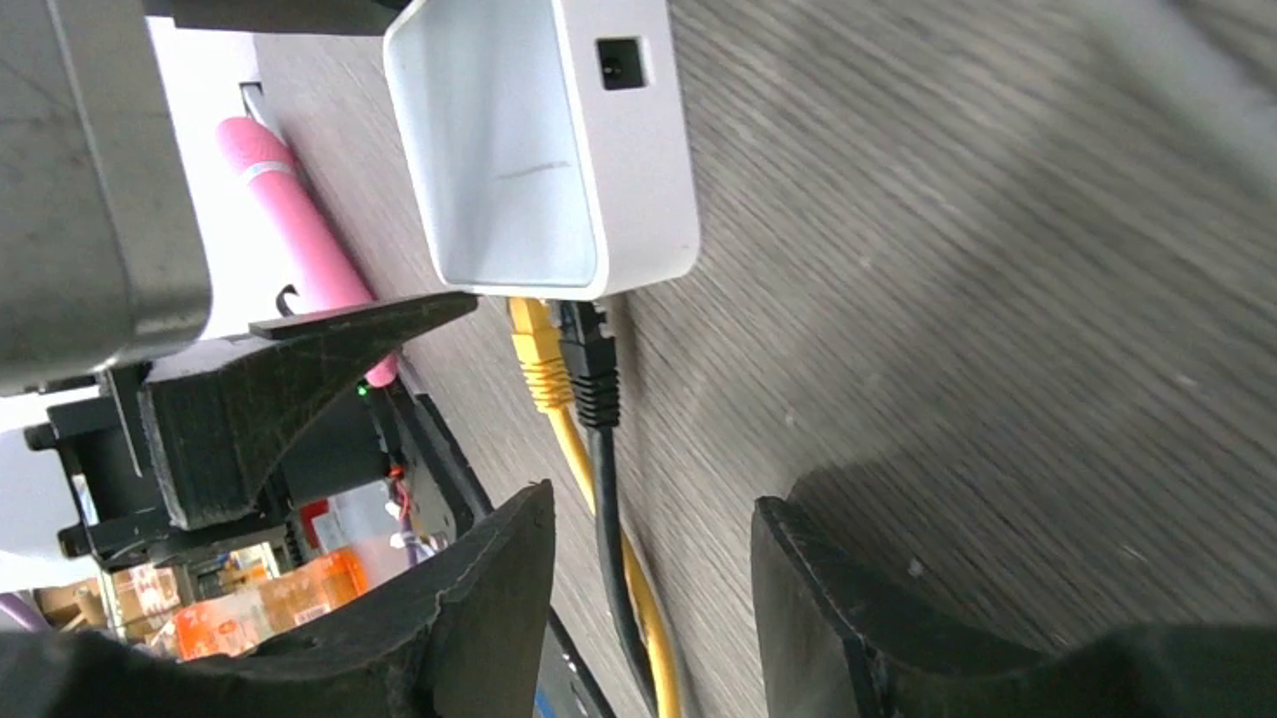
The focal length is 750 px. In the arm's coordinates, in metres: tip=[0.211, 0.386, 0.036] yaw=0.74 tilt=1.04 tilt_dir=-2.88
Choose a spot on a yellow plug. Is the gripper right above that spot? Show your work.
Yellow plug: pixel (535, 337)
Going straight down, the gripper lands at: (734, 471)
Gap right in the image ≈ -0.061 m
Gap up in the image ≈ 0.015 m
Image right, in the arm's axes = (cos(yaw), sin(yaw)) = (cos(0.74), sin(0.74)) = (0.738, 0.674)
Image up, in the arm's axes = (-sin(yaw), cos(yaw)) = (-0.674, 0.738)
Move = gap right * image right + gap up * image up = -0.061 * (0.738, 0.674) + 0.015 * (-0.674, 0.738) = (-0.055, -0.030) m
Goal = tip + move = (0.211, 0.386) + (-0.055, -0.030) = (0.156, 0.356) m
Length of the move = sqrt((-0.055)^2 + (-0.030)^2) = 0.063 m
Lined up (within 0.02 m)? 0.063 >= 0.02, so no
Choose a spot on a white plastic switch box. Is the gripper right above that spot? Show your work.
White plastic switch box: pixel (535, 91)
Going straight down, the gripper lands at: (734, 471)
Gap right in the image ≈ -0.031 m
Gap up in the image ≈ 0.074 m
Image right, in the arm's axes = (cos(yaw), sin(yaw)) = (cos(0.74), sin(0.74)) = (0.738, 0.674)
Image up, in the arm's axes = (-sin(yaw), cos(yaw)) = (-0.674, 0.738)
Move = gap right * image right + gap up * image up = -0.031 * (0.738, 0.674) + 0.074 * (-0.674, 0.738) = (-0.073, 0.034) m
Goal = tip + move = (0.211, 0.386) + (-0.073, 0.034) = (0.138, 0.420) m
Length of the move = sqrt((-0.073)^2 + 0.034^2) = 0.081 m
Lined up (within 0.02 m)? 0.081 >= 0.02, so no
